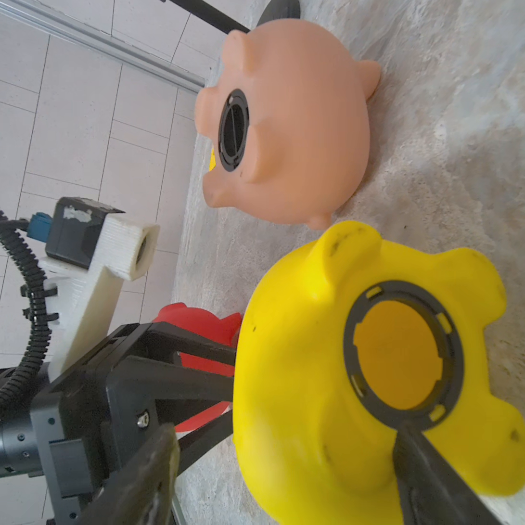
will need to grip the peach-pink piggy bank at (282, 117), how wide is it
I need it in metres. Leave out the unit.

0.117

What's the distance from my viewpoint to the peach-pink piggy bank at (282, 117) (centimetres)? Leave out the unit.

17.2

